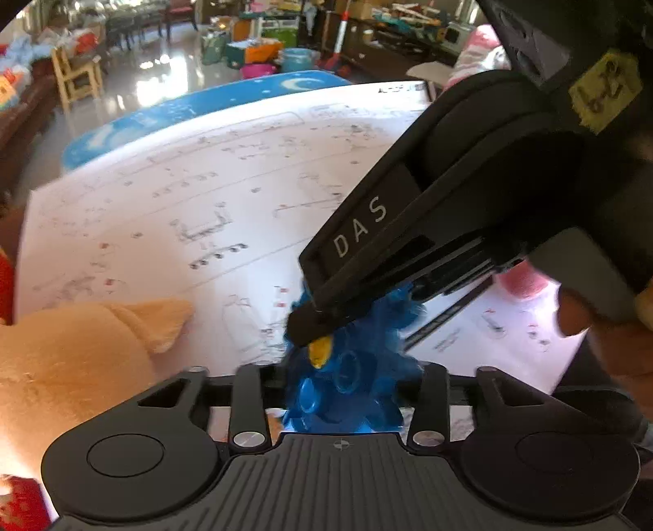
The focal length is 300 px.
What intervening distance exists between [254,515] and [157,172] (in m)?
0.369

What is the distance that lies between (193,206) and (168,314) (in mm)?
132

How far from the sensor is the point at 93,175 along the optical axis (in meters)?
0.285

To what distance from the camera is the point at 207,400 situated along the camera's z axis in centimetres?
8.5

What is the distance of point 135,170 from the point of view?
29.8cm

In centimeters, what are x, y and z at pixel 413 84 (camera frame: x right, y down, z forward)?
(15.1, -39.5, 52.5)

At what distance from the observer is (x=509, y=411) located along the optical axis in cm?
6.5

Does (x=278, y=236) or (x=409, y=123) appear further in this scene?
(x=409, y=123)

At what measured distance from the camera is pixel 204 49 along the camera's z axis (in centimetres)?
181.5

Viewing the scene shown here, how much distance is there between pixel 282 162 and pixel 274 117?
0.415 ft

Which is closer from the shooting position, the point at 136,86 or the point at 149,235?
the point at 149,235

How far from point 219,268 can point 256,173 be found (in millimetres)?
135

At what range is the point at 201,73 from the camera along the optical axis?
1798 mm

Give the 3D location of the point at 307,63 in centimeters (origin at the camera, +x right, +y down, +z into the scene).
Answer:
(-19.2, -127.6, 149.4)

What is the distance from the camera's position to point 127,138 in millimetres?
347

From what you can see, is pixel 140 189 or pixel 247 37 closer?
pixel 140 189

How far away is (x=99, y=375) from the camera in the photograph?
0.105 meters

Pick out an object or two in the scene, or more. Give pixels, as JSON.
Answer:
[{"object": "yellow tag", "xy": [605, 92]}]
